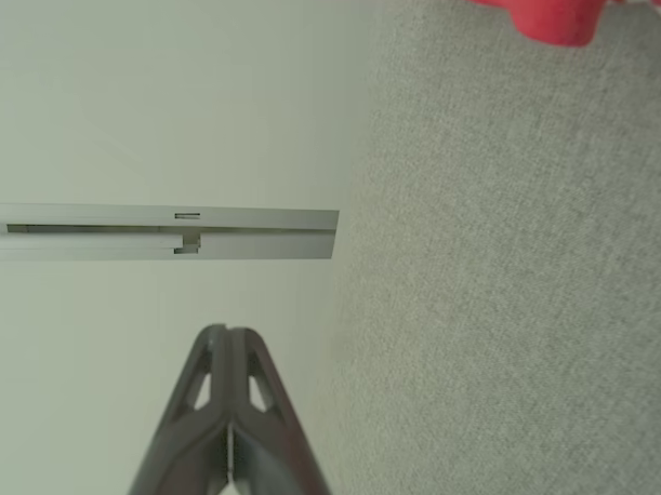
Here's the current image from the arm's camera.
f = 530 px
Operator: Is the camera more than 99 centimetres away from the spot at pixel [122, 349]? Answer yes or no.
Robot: no
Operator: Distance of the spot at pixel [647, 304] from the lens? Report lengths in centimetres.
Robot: 16.3 centimetres
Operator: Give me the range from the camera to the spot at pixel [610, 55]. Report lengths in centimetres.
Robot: 17.9 centimetres
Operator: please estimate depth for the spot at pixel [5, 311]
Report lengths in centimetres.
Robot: 55.6 centimetres
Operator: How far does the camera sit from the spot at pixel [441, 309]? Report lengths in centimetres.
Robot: 26.2 centimetres
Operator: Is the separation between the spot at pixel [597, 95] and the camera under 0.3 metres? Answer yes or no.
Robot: yes
